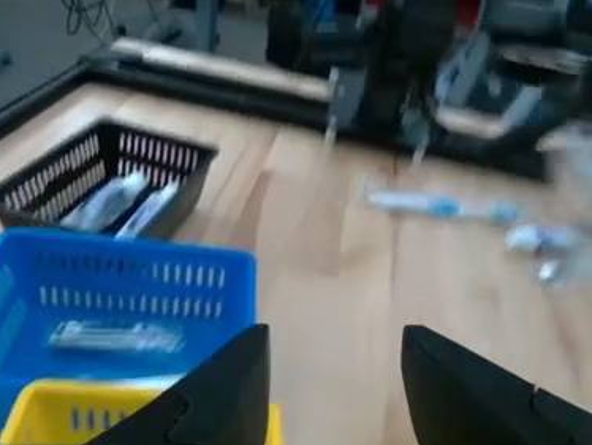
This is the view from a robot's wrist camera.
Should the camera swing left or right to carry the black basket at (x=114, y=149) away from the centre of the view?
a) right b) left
a
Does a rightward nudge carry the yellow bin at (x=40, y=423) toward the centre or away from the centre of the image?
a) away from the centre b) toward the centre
b
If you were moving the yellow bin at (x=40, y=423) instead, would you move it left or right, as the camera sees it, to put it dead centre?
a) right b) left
a
